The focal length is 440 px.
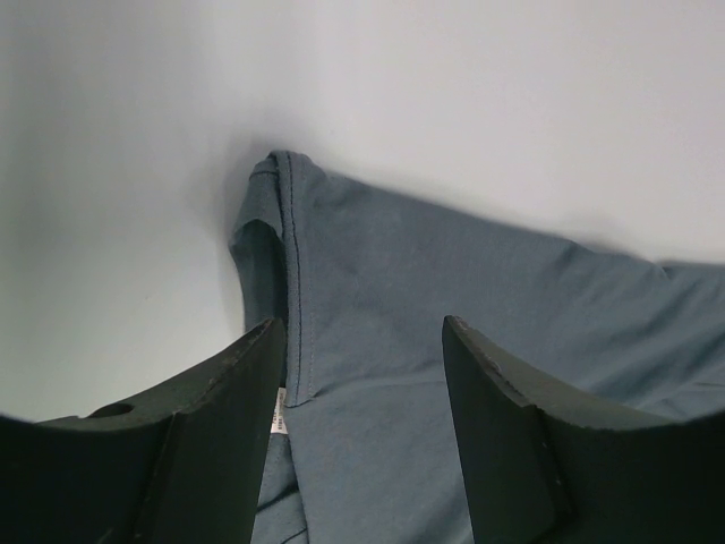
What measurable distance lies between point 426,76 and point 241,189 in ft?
0.362

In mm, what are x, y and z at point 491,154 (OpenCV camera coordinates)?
(69, -65, 246)

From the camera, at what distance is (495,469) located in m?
0.092

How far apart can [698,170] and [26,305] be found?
0.418m

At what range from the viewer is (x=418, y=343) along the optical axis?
0.758 ft

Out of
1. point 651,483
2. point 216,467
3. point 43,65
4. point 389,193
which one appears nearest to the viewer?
point 651,483

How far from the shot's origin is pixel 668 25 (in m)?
0.287

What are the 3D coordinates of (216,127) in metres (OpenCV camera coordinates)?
(-0.065, -0.061, 0.187)

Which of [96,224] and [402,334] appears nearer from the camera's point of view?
[96,224]

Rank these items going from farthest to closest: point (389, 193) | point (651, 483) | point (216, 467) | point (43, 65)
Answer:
point (389, 193), point (43, 65), point (216, 467), point (651, 483)

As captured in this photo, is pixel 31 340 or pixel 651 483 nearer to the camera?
pixel 651 483

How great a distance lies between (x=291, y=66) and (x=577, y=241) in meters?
0.205

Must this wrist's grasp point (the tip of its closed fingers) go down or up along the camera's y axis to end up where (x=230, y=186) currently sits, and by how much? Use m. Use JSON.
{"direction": "up", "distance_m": 0.054}

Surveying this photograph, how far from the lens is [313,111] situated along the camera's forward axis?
20.3 cm

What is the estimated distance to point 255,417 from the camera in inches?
4.41

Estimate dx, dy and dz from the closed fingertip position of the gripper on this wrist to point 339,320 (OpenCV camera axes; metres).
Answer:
(-0.012, 0.006, 0.057)

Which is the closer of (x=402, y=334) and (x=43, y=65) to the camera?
(x=43, y=65)

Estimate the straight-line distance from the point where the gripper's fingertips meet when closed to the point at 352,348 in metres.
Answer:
0.066

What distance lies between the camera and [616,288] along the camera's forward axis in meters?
0.293

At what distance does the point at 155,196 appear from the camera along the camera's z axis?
0.181 m

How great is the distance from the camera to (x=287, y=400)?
20.1cm

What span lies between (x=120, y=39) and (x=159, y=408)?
15.9 cm

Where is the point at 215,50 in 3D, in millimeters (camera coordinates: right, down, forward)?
(-64, -92, 182)

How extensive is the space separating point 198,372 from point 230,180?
117mm

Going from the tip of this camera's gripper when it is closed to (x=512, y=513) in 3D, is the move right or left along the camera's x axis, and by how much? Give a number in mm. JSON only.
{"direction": "right", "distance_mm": 29}

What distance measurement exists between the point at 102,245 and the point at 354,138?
120 mm

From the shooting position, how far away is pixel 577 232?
28.2 cm
